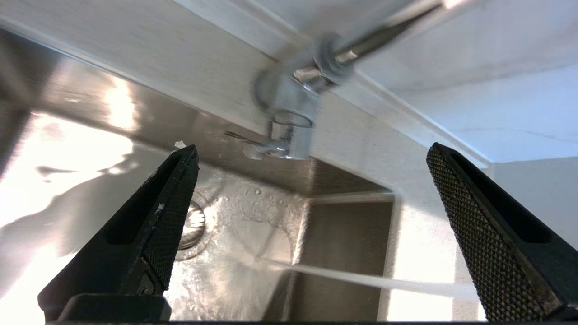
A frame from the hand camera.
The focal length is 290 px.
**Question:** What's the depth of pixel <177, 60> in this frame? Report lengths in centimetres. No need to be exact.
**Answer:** 30 cm

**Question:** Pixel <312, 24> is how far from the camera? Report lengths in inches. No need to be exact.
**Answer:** 12 in

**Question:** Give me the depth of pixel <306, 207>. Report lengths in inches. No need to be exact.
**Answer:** 24 in

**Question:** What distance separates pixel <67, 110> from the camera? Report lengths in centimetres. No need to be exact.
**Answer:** 39 cm

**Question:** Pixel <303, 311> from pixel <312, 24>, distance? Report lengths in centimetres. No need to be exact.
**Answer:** 46 cm

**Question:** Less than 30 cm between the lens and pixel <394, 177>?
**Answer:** no

